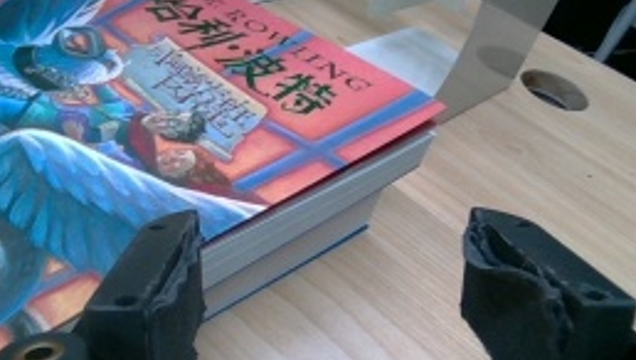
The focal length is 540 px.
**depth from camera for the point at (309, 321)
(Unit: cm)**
19.9 cm

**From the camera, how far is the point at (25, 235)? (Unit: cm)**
13.6 cm

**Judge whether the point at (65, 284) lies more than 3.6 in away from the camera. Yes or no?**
yes

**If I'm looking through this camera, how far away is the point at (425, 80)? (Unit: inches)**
13.8 in

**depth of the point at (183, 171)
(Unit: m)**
0.163 m

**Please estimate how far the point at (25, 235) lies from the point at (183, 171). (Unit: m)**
0.048 m

